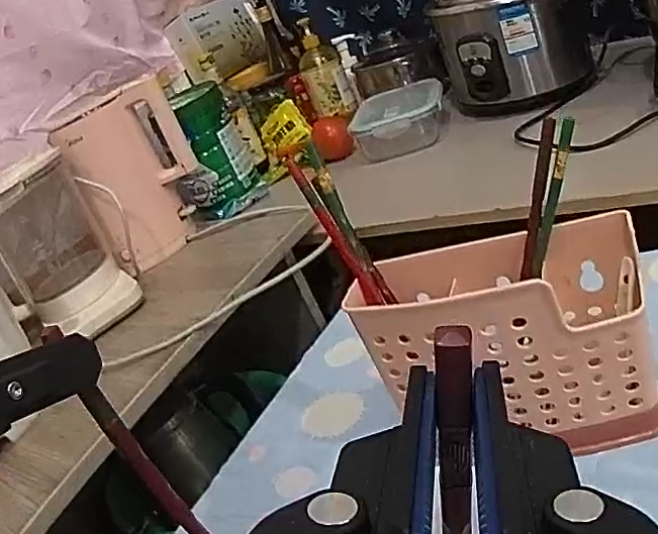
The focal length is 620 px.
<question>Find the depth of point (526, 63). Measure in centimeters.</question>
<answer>87.9 cm from the camera.</answer>
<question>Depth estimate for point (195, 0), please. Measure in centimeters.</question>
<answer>Depth: 125.4 cm.</answer>
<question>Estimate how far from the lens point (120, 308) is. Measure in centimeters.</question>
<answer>Depth: 76.3 cm.</answer>
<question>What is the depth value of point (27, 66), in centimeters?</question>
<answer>Depth: 89.1 cm.</answer>
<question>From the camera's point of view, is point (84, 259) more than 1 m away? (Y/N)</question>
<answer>N</answer>
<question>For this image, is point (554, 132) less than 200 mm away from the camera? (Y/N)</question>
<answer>N</answer>
